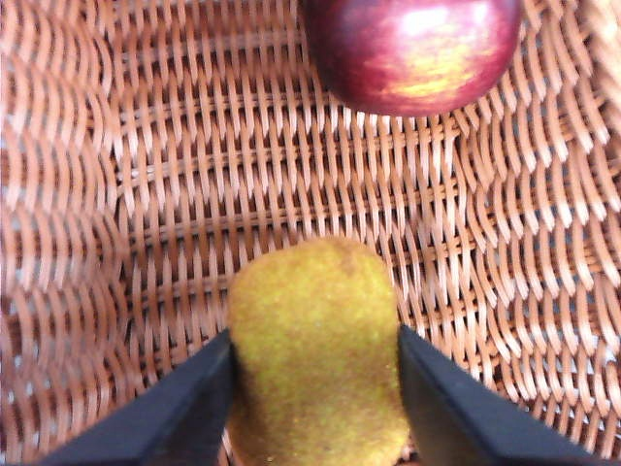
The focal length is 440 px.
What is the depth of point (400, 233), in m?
0.169
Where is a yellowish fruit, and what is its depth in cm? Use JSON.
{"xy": [313, 389], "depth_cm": 10.9}
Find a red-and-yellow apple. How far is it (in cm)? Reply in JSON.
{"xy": [412, 49], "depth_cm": 12.3}
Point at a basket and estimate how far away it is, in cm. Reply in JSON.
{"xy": [145, 195], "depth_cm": 15.7}
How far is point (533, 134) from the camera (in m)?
0.148
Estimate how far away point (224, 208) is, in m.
0.160
